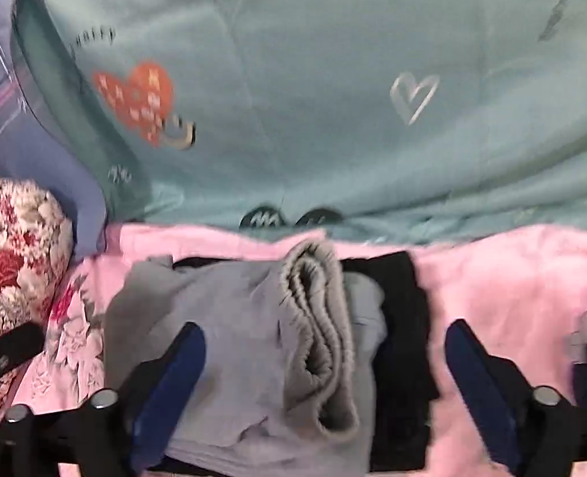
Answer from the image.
> Tell me the distance from the viewpoint to the surface at (28, 293).
I'd estimate 42.6 cm.
> What's the distance from my viewpoint to the surface at (530, 311)?
Depth: 29.2 cm.
> Tell me how far into the scene the surface at (468, 75) sits, measured from the camera.
Maybe 28.4 cm.
> Depth to the surface at (275, 435), please.
The depth is 19.4 cm.
